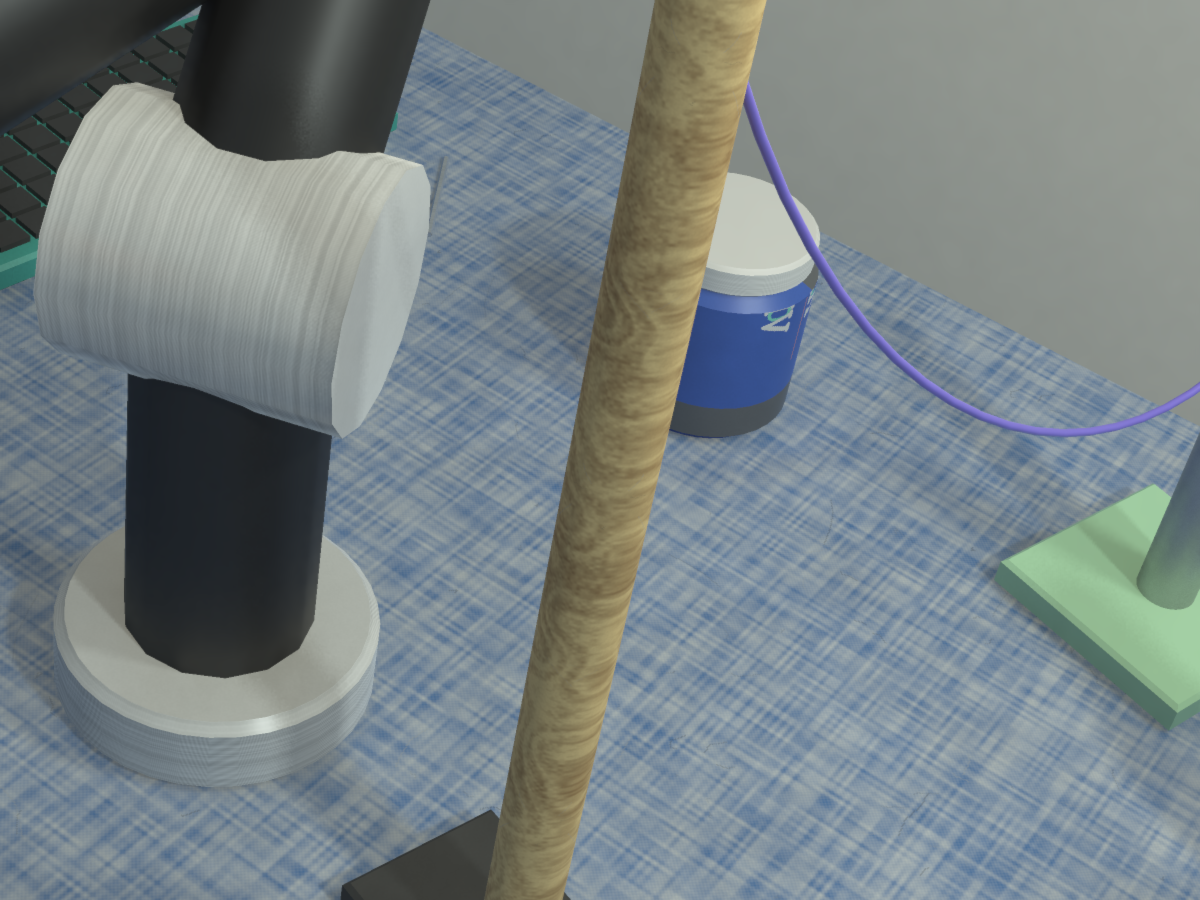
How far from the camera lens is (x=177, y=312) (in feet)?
2.268

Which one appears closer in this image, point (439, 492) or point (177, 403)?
point (177, 403)

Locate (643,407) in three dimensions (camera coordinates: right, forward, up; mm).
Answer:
(11, 587, 11)

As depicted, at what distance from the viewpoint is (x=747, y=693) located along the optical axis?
2.929 ft

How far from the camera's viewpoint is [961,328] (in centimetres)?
110.4

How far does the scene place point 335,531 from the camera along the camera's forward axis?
927 millimetres

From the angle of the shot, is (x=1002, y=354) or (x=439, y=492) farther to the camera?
(x=1002, y=354)

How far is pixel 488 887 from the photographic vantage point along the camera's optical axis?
735 millimetres

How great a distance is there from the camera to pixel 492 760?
33.30 inches

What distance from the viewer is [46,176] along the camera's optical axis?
105.4 cm

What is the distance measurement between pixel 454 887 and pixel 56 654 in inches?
6.85

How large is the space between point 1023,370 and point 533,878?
46.9 centimetres

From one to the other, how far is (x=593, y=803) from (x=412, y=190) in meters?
0.254

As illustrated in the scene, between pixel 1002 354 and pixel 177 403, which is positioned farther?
pixel 1002 354

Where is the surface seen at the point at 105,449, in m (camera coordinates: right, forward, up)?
(-0.210, 0.943, 0.000)

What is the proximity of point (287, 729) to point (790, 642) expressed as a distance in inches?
8.85

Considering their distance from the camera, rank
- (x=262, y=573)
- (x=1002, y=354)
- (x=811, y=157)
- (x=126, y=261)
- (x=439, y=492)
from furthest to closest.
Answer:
(x=811, y=157)
(x=1002, y=354)
(x=439, y=492)
(x=262, y=573)
(x=126, y=261)

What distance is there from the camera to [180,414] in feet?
2.399

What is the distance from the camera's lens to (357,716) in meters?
0.841

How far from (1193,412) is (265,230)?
2.759ft

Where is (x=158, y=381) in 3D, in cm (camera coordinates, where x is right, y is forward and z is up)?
(-14.5, 72.8, 2.2)

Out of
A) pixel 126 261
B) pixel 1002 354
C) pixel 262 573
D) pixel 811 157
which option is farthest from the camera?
pixel 811 157

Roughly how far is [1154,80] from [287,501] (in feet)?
2.337
